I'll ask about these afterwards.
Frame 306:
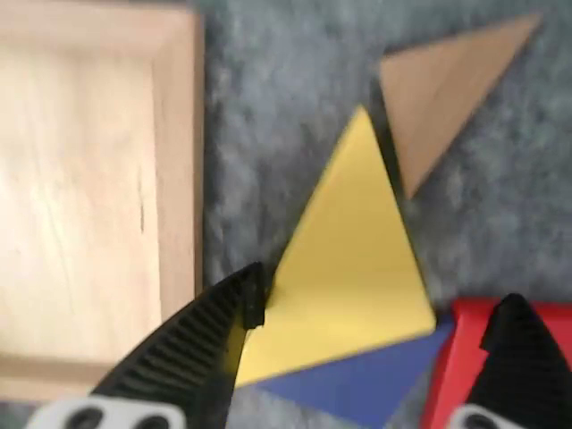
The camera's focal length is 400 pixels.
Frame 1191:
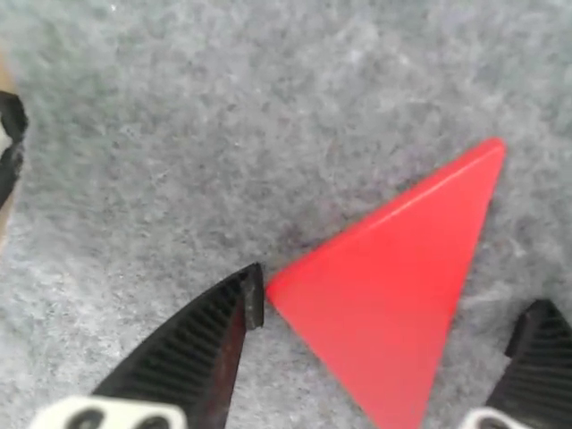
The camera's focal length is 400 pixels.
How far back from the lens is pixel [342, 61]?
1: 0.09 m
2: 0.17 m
1

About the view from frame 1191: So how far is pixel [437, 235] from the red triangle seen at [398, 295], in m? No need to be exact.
0.02 m

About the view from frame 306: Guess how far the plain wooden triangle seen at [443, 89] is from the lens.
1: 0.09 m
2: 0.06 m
1

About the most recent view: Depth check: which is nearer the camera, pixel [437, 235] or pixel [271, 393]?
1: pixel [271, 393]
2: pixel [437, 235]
2

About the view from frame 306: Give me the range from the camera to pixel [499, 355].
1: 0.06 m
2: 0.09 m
2

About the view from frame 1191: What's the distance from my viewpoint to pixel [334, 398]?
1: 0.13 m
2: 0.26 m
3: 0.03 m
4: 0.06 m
1

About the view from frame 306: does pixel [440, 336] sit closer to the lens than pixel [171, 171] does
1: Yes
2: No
2

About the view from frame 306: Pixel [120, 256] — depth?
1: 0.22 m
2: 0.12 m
2

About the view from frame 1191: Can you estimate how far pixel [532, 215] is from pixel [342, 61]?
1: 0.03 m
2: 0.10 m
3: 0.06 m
3

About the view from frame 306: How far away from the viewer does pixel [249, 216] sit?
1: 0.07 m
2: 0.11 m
2

